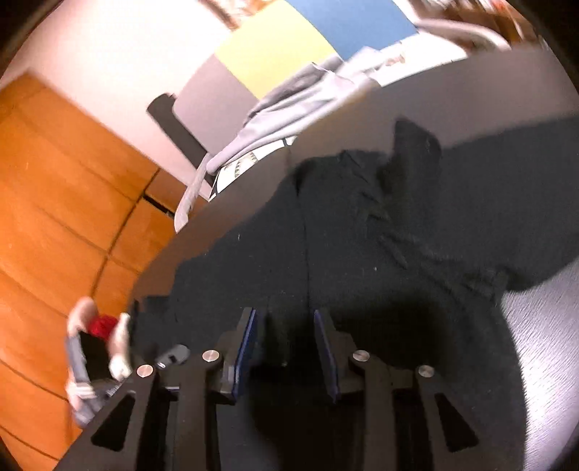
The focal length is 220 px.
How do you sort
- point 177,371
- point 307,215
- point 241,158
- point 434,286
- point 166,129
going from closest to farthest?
point 177,371 < point 434,286 < point 307,215 < point 241,158 < point 166,129

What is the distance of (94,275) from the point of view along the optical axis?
78.4 centimetres

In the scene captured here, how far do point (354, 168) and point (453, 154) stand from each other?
9.0 centimetres

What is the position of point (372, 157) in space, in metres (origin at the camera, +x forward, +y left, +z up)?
(0.177, -0.079, 0.085)

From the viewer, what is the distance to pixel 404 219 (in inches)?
5.11

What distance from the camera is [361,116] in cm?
23.7

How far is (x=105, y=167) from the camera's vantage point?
941 millimetres

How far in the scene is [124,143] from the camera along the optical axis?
1075 mm

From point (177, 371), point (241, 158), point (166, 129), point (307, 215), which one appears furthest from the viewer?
point (166, 129)

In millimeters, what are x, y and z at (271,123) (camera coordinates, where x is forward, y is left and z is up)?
(637, 44, 417)

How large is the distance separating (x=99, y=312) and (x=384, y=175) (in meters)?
1.19

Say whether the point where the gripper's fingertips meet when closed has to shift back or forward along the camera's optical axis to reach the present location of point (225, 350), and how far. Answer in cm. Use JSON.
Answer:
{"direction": "back", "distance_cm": 5.0}

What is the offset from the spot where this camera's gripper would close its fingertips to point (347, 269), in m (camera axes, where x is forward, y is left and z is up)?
(0.010, -0.039, 0.025)

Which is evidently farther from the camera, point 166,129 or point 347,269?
point 166,129

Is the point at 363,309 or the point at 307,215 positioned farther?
the point at 307,215

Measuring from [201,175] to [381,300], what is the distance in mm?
944

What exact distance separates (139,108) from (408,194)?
1.51m

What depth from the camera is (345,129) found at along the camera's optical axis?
244mm

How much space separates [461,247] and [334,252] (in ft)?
0.28

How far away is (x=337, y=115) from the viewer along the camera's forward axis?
0.918ft

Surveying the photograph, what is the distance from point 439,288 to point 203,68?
108.9 cm

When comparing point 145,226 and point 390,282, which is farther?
point 145,226

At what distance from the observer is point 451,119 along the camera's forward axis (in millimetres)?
137

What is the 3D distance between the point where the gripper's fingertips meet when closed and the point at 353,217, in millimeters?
84

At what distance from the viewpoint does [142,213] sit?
42.96 inches

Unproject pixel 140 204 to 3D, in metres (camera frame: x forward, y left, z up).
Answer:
(1.095, 0.849, 0.278)

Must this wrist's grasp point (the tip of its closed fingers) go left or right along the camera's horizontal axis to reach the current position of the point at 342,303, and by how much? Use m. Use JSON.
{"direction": "right", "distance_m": 0.033}
